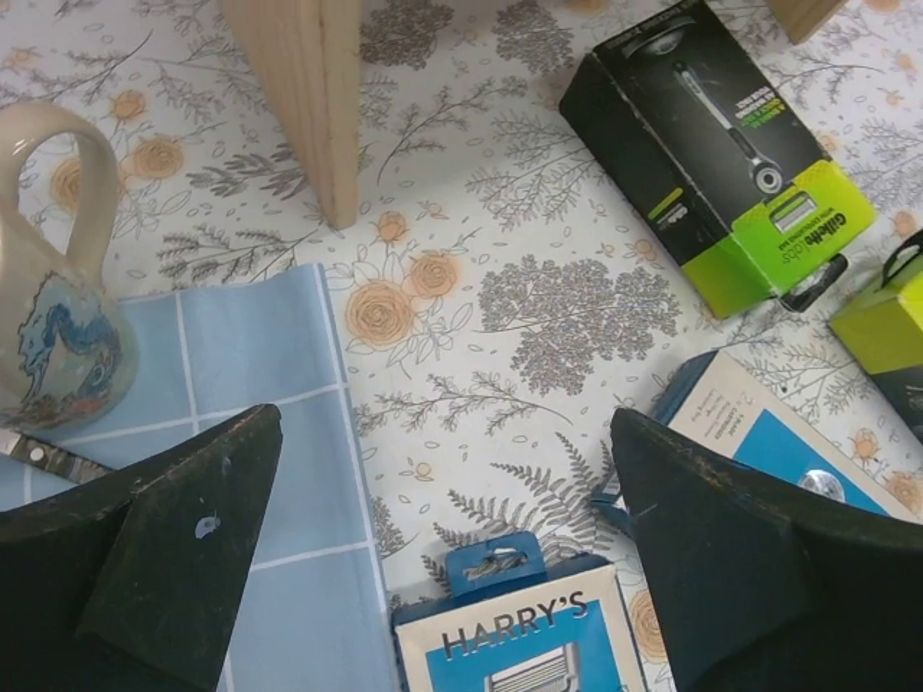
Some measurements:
Operator: Hit the cream mug sideways toward the nearest side edge of the frame. Which way is that, left or right?
Robot: left
Operator: When packing items in order from the camera's right side to its left side, would the gripper be packed before the cream mug?
Robot: yes
Operator: Which direction, right or left, would a camera pan that heads toward the blue tiled cloth at pixel (228,349)?
Robot: left
